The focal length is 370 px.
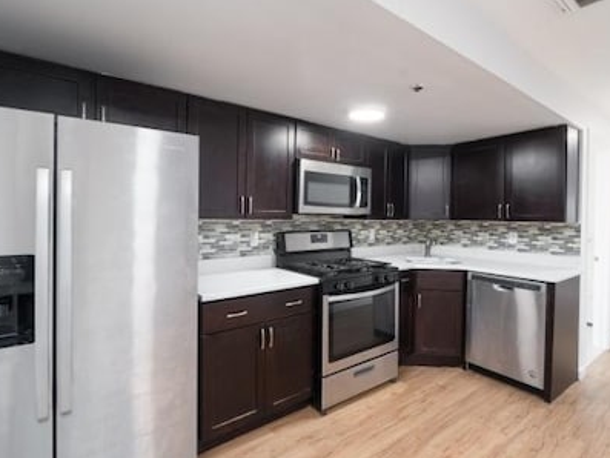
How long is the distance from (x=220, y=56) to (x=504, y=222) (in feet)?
9.54

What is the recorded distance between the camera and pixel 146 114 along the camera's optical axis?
7.00 ft

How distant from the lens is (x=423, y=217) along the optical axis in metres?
3.58

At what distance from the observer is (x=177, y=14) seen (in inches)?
56.7

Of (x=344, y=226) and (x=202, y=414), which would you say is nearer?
(x=202, y=414)

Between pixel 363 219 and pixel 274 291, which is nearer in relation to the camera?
pixel 274 291

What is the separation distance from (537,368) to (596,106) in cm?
232

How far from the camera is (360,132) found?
10.5 ft

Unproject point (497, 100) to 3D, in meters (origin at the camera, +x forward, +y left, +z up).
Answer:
(2.21, -1.24, 0.83)

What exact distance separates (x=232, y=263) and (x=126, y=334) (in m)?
1.20

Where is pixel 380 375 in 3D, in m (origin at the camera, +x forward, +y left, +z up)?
(2.79, -0.59, -1.11)

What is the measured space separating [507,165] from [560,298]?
3.95 ft

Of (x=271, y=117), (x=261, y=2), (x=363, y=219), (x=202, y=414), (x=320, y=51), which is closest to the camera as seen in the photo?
(x=261, y=2)

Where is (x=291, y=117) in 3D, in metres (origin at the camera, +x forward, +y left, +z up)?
(2.75, 0.09, 0.85)

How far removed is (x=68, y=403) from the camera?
1.52m

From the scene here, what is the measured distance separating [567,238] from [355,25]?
9.12 ft

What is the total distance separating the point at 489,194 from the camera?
322 centimetres

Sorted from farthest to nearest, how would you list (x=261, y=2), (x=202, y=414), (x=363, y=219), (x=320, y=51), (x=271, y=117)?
(x=363, y=219) > (x=271, y=117) > (x=202, y=414) > (x=320, y=51) > (x=261, y=2)

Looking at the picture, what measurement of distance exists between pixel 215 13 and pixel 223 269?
69.8 inches

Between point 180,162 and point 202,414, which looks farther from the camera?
point 202,414

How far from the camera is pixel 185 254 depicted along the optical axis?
5.78ft

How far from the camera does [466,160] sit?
341 cm

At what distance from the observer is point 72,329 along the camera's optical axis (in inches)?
59.6
